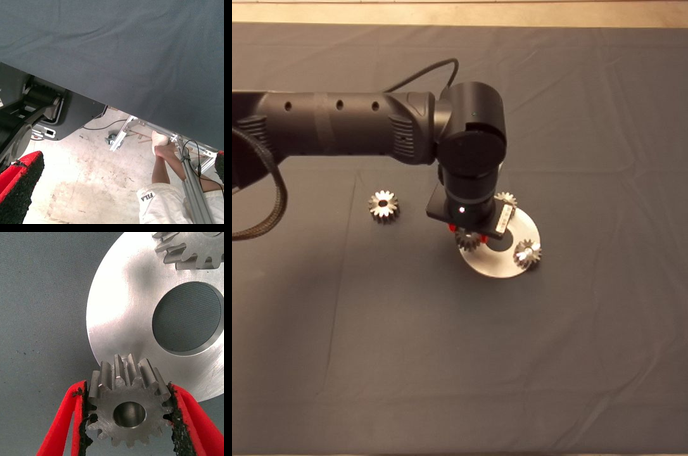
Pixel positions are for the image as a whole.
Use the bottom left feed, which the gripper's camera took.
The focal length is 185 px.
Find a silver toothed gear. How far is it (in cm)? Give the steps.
Pixel: (129, 411)
Edges: (89, 400), (169, 401)
Apparent size = sqrt((169 - 89)**2 + (401 - 400)**2) = 80 px
True size ~ 3.7 cm
Distance = focal length * true size / apparent size = 185 * 3.7 / 80 = 8.6 cm
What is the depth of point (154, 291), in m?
0.12
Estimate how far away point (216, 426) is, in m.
0.17
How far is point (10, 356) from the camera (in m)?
0.14
